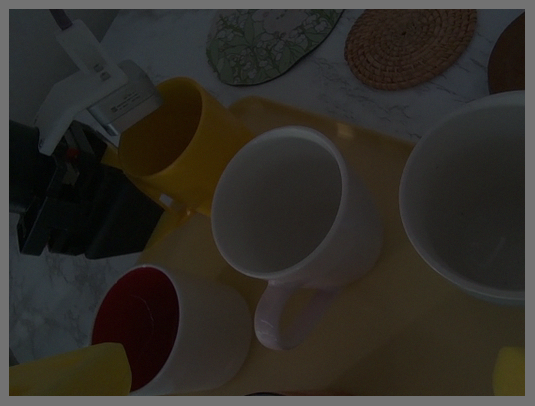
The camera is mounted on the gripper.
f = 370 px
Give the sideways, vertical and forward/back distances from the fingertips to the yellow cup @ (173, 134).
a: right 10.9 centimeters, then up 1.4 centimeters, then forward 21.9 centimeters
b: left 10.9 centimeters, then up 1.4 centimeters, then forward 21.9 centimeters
b
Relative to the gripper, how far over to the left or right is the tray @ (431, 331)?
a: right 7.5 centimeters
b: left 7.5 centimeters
a
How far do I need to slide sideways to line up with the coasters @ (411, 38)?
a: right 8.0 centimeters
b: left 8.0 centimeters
a
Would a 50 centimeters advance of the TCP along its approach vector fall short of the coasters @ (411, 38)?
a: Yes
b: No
b
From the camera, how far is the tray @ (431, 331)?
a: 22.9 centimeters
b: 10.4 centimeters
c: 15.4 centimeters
a
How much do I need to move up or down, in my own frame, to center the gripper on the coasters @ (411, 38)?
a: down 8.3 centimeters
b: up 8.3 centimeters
b
